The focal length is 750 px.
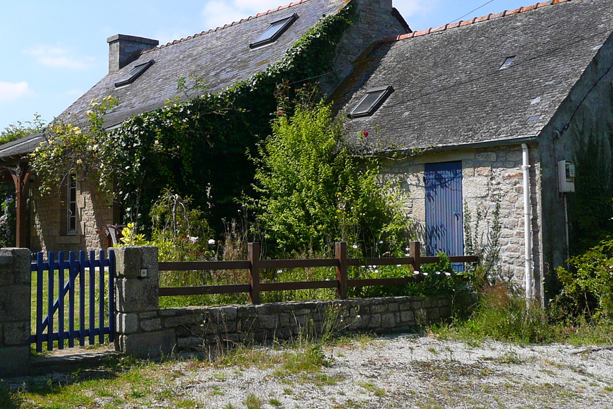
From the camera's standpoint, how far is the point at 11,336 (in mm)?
6942

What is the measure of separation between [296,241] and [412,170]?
2298 mm

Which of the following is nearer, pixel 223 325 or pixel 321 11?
pixel 223 325

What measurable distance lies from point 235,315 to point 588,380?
12.4ft

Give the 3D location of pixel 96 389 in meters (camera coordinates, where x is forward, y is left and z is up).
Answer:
(6.59, 1.83, -1.61)

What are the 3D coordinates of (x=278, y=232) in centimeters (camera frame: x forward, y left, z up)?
(1265, 47, -45)

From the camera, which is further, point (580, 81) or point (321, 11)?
point (321, 11)

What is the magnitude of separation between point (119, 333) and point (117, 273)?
0.62 m

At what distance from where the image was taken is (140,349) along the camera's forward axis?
7.87 metres

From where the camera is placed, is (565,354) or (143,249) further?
(565,354)

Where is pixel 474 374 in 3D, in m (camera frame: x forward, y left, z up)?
(7.96, -1.68, -1.71)

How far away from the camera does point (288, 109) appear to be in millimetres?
14556

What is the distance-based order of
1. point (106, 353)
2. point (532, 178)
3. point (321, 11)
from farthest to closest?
point (321, 11)
point (532, 178)
point (106, 353)

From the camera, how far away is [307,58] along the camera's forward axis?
49.8 ft

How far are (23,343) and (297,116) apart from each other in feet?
23.3

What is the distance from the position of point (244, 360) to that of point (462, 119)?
6318 mm

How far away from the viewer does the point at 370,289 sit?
10538 mm

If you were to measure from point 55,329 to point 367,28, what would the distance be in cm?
1071

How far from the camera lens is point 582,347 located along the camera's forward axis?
979 centimetres

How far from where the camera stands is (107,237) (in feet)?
45.3

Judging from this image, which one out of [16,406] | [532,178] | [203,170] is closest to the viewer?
[16,406]

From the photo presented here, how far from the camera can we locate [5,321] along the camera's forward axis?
272 inches

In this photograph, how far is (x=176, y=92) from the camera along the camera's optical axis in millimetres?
15948
